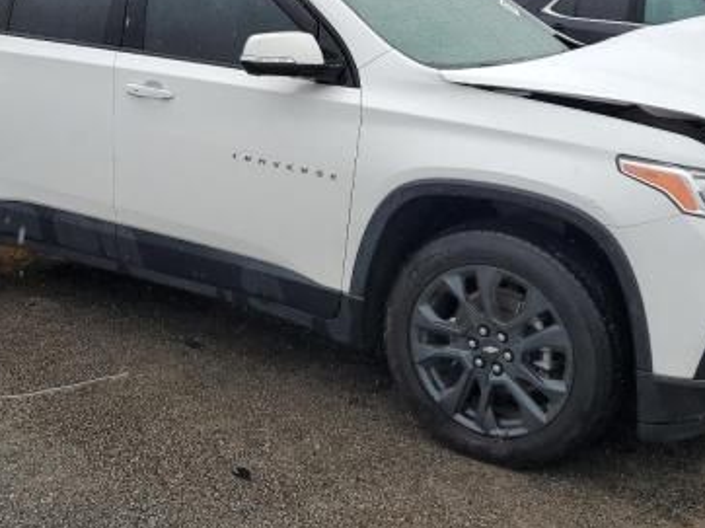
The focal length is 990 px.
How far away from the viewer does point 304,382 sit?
4.10m

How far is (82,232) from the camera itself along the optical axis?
426 centimetres

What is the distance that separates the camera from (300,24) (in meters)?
3.60

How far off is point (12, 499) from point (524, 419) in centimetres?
166

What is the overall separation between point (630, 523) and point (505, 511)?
38cm

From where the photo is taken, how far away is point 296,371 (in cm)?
421

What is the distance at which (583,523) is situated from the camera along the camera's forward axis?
10.3ft

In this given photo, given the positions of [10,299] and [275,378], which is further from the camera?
[10,299]

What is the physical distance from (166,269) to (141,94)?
0.73m

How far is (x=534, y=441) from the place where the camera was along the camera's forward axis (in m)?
3.30

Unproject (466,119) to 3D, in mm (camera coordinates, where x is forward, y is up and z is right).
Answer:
(3279, 480, 379)

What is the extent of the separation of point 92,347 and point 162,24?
146 centimetres

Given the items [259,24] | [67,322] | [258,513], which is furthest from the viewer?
[67,322]

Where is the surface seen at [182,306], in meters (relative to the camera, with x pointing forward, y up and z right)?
(4.90, -0.21, -0.84)

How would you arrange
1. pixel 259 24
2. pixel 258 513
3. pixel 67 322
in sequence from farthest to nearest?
pixel 67 322 → pixel 259 24 → pixel 258 513

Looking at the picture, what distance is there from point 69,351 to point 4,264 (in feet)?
4.92

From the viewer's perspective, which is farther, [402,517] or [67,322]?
[67,322]

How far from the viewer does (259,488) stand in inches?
129

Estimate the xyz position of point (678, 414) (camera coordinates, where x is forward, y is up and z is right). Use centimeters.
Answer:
(310, -46, 100)

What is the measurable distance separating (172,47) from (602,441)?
2.23 metres

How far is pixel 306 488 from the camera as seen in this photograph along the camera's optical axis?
10.8 feet

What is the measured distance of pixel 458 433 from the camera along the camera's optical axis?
11.3 ft

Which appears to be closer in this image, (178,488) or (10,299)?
(178,488)
